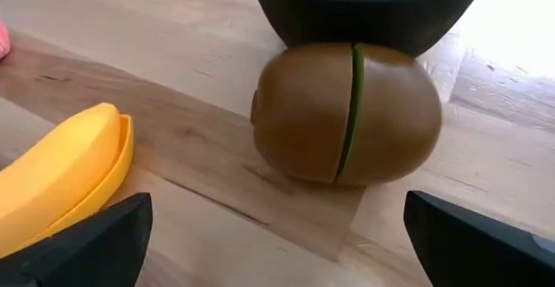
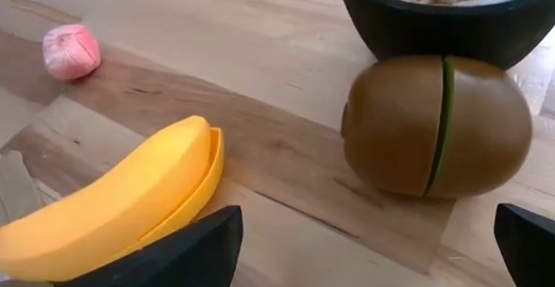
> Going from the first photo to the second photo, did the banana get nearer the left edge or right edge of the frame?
right edge
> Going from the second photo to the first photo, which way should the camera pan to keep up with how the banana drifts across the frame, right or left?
left
